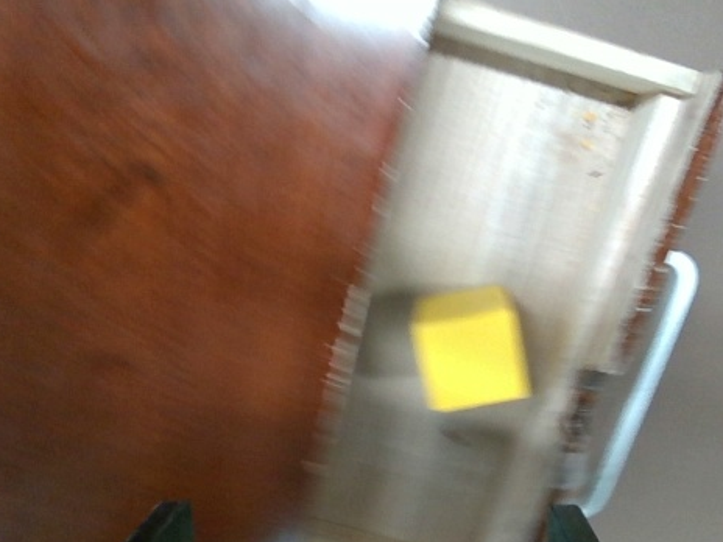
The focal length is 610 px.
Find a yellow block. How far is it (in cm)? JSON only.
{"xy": [463, 332], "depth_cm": 30.3}
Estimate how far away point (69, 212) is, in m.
0.262
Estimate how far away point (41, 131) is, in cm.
25.3
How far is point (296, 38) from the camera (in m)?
0.236
